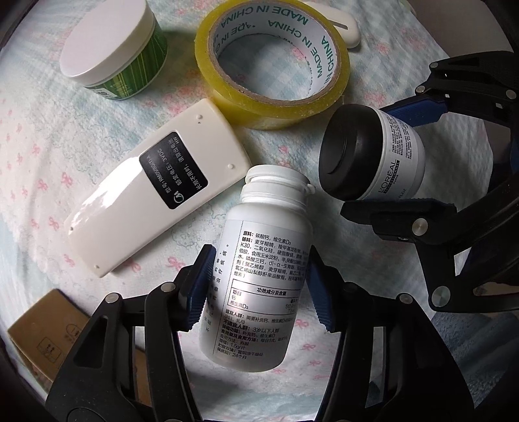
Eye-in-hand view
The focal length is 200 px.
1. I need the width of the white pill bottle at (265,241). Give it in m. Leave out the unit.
0.046
